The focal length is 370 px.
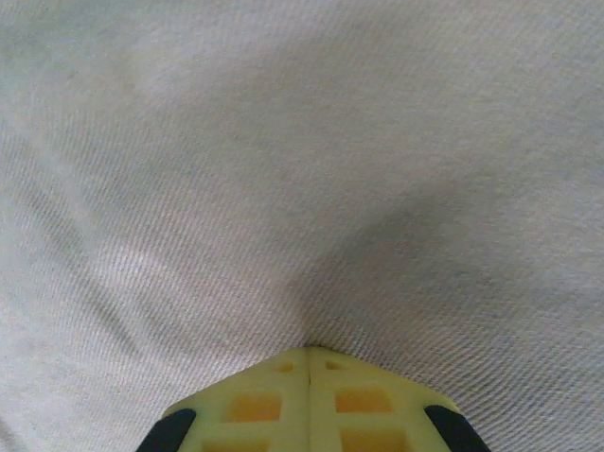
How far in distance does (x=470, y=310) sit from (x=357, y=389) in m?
0.029

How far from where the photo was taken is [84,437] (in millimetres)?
127

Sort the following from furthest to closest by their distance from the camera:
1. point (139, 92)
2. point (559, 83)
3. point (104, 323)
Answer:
point (104, 323), point (139, 92), point (559, 83)

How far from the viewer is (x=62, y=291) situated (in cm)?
10.9

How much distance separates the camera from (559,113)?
6.3 cm

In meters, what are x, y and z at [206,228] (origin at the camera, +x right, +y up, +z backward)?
(-0.023, -0.001, -0.089)

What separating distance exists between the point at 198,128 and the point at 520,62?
0.210ft

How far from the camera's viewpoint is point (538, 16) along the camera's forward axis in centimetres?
6.0

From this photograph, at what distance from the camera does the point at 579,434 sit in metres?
0.079

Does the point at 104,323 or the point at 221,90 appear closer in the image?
the point at 221,90

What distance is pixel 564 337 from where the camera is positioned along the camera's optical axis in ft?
0.241

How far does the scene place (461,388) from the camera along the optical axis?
0.083 m

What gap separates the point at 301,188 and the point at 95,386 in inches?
3.81

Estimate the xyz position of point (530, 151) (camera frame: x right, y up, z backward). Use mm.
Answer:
(41, 13, -66)

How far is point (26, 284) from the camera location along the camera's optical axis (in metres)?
0.113

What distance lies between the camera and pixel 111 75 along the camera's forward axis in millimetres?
84

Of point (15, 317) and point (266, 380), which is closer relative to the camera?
point (266, 380)

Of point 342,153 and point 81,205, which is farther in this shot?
point 81,205

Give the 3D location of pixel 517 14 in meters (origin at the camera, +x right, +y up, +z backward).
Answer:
(0.036, 0.035, -0.061)

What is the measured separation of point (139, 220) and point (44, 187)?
0.031 m

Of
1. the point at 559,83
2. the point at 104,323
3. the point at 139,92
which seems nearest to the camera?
the point at 559,83

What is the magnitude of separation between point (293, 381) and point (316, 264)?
2.5 cm

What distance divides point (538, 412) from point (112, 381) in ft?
0.383
